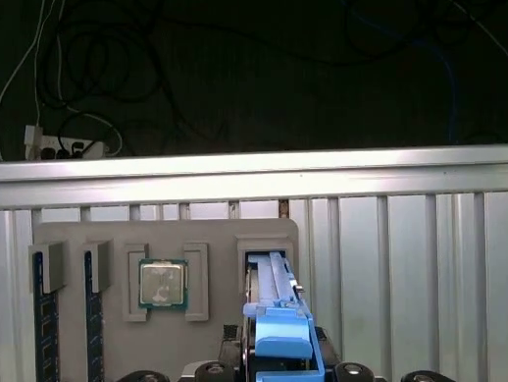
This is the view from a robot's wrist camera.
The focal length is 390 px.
Question: For my lab report, what is the width of the processor chip @ (164, 283) (metres)? Format: JSON
Answer: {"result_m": 0.04}

Question: Of the disk @ (274, 291) and the processor chip @ (164, 283), which one is farther from the camera? Format: JSON
Answer: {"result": "processor chip"}

Question: Depth reading at the grey holder tray @ (217, 237) (metres)? Format: JSON
Answer: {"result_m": 0.30}

